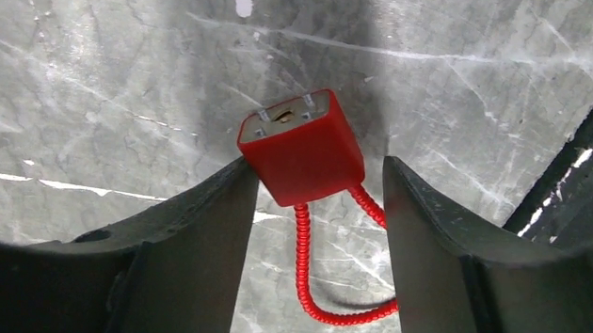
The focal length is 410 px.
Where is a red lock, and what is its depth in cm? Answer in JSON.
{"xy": [296, 140], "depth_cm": 12.8}
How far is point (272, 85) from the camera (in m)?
0.14
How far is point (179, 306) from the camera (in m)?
0.08
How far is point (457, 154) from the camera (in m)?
0.16
